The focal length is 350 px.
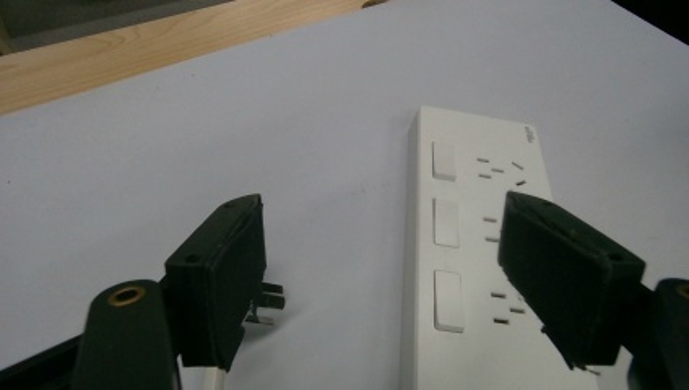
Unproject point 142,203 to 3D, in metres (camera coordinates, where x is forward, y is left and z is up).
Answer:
(0.208, 0.120, -0.005)

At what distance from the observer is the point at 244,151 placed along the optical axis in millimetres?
238

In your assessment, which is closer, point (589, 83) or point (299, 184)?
point (299, 184)

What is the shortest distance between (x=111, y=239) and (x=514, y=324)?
0.710ft

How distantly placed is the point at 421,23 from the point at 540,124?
0.152 m

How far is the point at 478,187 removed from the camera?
213mm

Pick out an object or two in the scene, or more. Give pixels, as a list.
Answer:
- plug [265, 301]

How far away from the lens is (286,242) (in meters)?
0.206

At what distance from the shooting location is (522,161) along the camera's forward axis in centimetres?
22.9

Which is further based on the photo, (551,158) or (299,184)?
(551,158)

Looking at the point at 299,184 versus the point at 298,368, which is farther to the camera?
the point at 299,184

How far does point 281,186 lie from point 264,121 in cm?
5.8

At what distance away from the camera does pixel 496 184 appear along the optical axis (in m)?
0.216

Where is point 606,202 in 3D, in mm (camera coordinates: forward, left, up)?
(251, -188, -5)

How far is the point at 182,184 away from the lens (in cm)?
21.8

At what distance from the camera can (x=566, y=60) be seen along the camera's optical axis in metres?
0.341

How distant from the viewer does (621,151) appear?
281 mm

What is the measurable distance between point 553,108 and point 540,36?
0.109 meters
